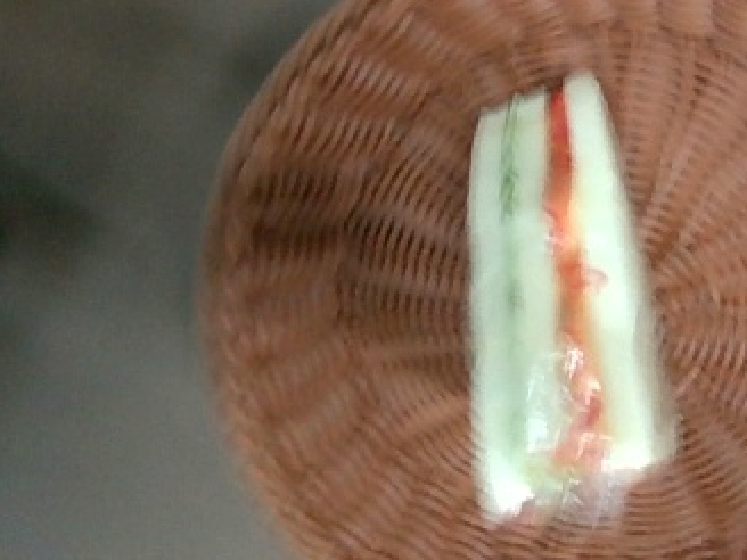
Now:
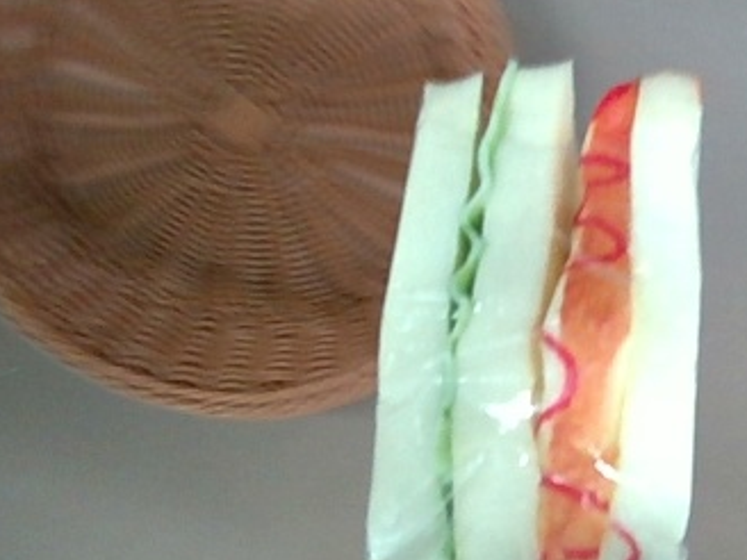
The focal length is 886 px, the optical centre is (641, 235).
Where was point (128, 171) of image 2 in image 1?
[439, 349]
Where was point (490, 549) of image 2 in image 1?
moved
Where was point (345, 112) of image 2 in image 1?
[736, 308]
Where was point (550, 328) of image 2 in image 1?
moved
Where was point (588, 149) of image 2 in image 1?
moved
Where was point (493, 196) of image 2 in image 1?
moved
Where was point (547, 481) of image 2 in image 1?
moved
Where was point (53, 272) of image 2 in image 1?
[329, 478]
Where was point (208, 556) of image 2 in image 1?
out of view
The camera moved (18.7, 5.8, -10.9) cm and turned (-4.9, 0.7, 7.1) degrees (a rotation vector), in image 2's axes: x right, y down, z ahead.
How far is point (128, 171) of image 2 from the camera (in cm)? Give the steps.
Match in image 1: (439, 349)
Lens distortion: small
Without the rotation = (439, 349) rotated by (4.9, -0.7, -7.1) degrees = (440, 298)
Disparity in x = 440 - 128 = 312 px
Pixels from centre = 440 - 641 = -201 px
Depth = (focal length × move right - pixels from centre × move ahead) / disparity = (886 × 18.7 - (-201) × (-10.9)) / 312 = (16568.2 - 2190.9) / 312 = 14377.3 / 312 = 46.1 cm
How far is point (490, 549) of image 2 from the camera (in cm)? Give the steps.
Match in image 1: it moved, so can't triangulate
Depth ≈ 11.0 cm
